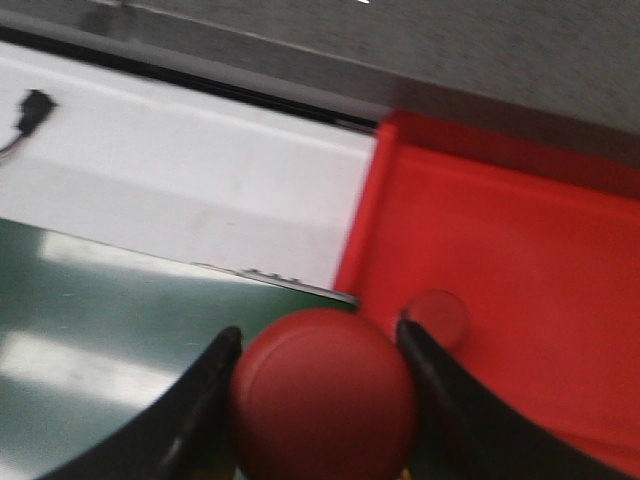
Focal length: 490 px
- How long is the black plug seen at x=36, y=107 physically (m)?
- About 0.037 m
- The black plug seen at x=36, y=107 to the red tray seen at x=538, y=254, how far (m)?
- About 0.440 m
